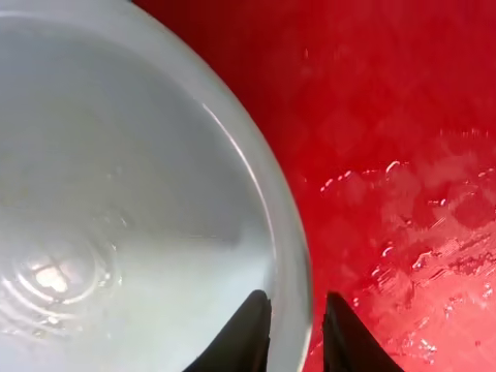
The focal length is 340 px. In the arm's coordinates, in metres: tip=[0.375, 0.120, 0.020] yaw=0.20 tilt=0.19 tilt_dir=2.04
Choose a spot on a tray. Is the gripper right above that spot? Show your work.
Tray: pixel (462, 134)
Going straight down, the gripper lands at: (296, 276)
Error right in the image ≈ 0.052 m
Error up in the image ≈ 0.048 m
Image right, in the arm's axes = (cos(yaw), sin(yaw)) = (cos(0.20), sin(0.20)) = (0.980, 0.199)
Image up, in the arm's axes = (-sin(yaw), cos(yaw)) = (-0.199, 0.980)
Move = error right × image right + error up × image up = 0.052 × (0.980, 0.199) + 0.048 × (-0.199, 0.980) = (0.041, 0.057) m
Target = tip + move = (0.375, 0.120) + (0.041, 0.057) = (0.416, 0.177) m
Distance to move = √(0.041² + 0.057²) = 0.070 m
Lined up (within 0.02 m)? 0.070 ≥ 0.02, so no
